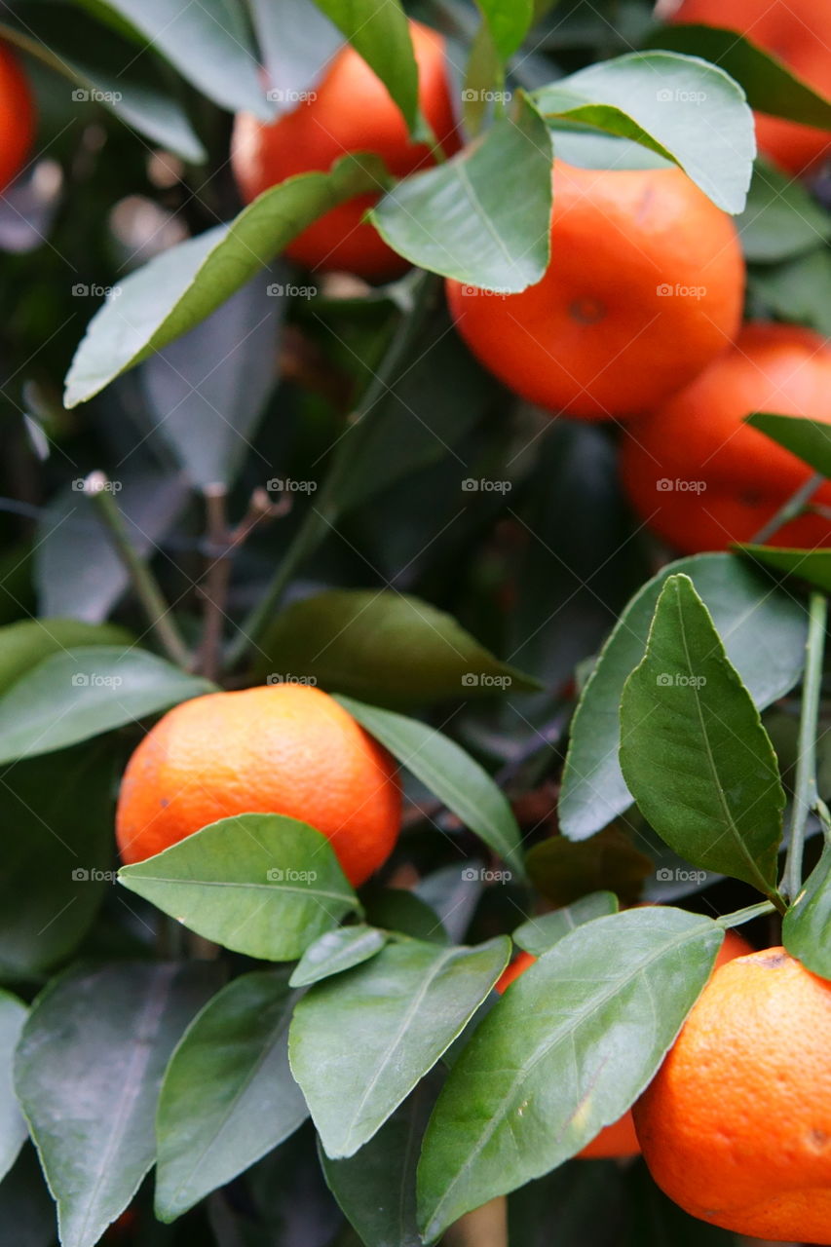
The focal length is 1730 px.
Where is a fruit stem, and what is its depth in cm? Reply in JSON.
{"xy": [338, 467], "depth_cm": 36.2}
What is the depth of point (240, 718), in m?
0.31
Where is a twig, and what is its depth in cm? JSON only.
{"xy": [807, 744], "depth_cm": 29.5}
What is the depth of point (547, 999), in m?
0.27
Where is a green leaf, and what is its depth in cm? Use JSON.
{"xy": [538, 1061], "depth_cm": 26.1}
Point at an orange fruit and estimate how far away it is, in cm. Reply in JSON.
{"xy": [614, 296], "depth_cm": 33.3}
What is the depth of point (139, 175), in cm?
46.8
